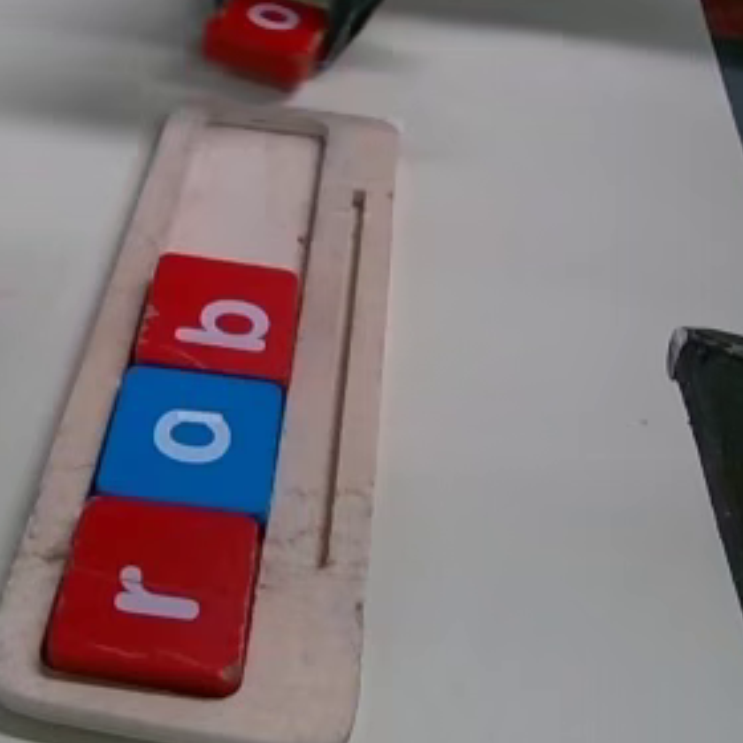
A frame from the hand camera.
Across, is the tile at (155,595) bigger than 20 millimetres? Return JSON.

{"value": true}

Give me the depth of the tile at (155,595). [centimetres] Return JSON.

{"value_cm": 17.1}

